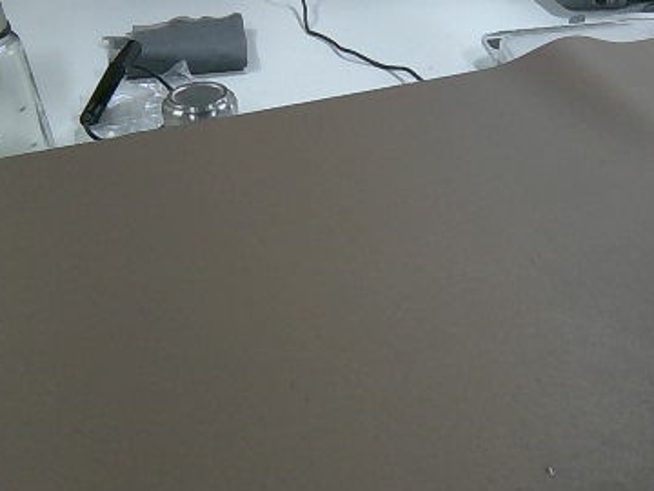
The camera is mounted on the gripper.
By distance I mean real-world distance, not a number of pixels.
Distance of the point at (431, 237) relative to the point at (77, 26)? A rough figure will do. Write numbers in words.
Sixty-seven centimetres
How far back from the lens is the point at (387, 424)? A rough figure will do. Write numbers in words.
Thirty centimetres
Give the depth of the point at (77, 26) relative to the camera. A rough figure will do. Write numbers in words.
Ninety-four centimetres
depth from camera for the point at (431, 237)
A rough figure will do. Write numbers in words.
Thirty-nine centimetres
what depth is the point at (424, 424) at
A rough figure will do. Write numbers in words.
Thirty centimetres
Camera-to-point at (556, 490) range? A rough figure will do. Write numbers in words.
Twenty-seven centimetres
